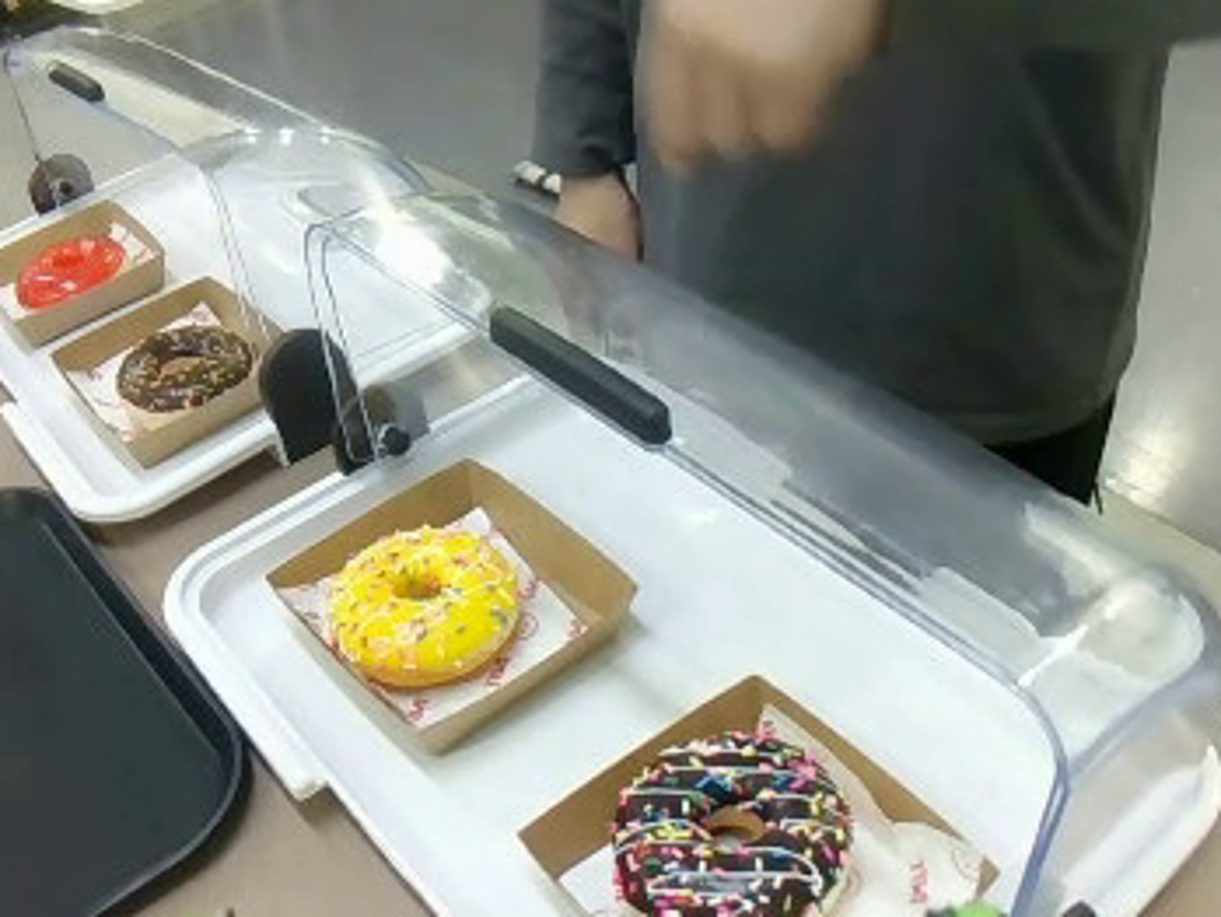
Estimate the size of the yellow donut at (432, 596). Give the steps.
Physical size ≈ 8.8 cm
Edges: (330, 609), (516, 609)
Size in pixels = 516 − 330 = 186 px
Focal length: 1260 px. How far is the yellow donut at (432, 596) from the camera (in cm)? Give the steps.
Depth = focal length × physical size ÷ size in pixels = 1260 × 8.8 ÷ 186 = 59.6 cm
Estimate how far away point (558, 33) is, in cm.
74.5
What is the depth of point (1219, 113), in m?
2.660
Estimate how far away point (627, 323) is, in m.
0.467
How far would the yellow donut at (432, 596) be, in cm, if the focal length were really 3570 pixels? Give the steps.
Depth = focal length × physical size ÷ size in pixels = 3570 × 8.8 ÷ 186 = 168.9 cm
